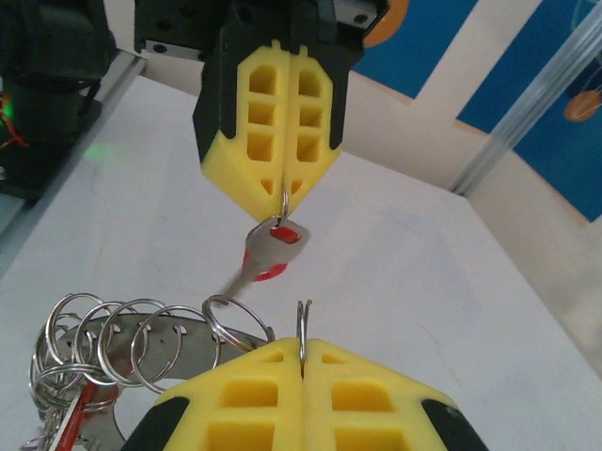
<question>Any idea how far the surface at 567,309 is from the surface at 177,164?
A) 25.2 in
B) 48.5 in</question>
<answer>A)</answer>
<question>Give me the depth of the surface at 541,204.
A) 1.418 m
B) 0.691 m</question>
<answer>B)</answer>
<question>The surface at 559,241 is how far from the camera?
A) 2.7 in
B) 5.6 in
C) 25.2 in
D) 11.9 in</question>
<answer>C)</answer>
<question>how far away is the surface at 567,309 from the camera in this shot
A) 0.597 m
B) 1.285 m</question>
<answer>A)</answer>
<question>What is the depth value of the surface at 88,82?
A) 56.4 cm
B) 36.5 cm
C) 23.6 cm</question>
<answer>B)</answer>
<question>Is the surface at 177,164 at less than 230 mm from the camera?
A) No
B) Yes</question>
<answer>A)</answer>
